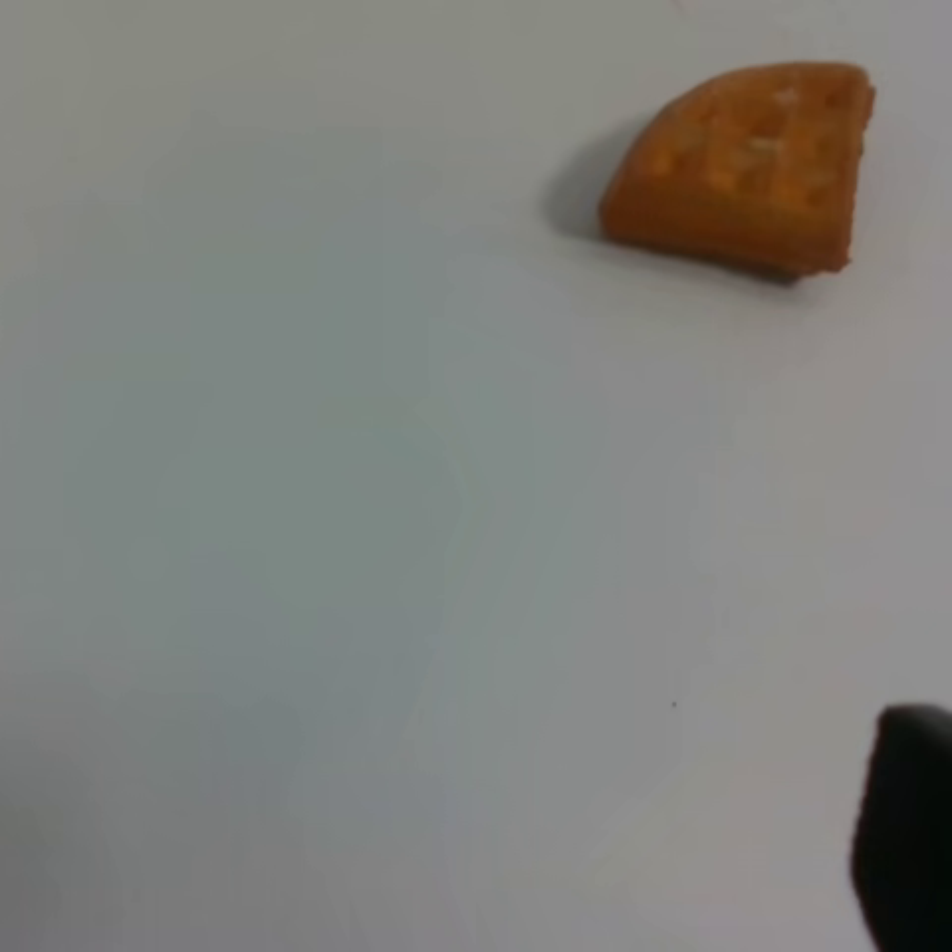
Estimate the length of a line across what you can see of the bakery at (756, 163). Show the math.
Real size: about 7.7 cm
Endpoints: (631, 143), (857, 180)
Size in the image = sqrt((857 - 631)^2 + (180 - 143)^2) = 229 px
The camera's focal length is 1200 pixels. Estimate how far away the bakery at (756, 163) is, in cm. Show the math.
Depth = focal length * real size / size in the image = 1200 * 7.7 / 229 = 40.3 cm
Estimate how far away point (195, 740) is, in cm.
36.3
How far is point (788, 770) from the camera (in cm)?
35.4
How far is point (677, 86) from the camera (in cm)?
51.1
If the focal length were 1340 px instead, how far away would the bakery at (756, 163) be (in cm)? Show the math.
Depth = focal length * real size / size in the image = 1340 * 7.7 / 229 = 45.1 cm
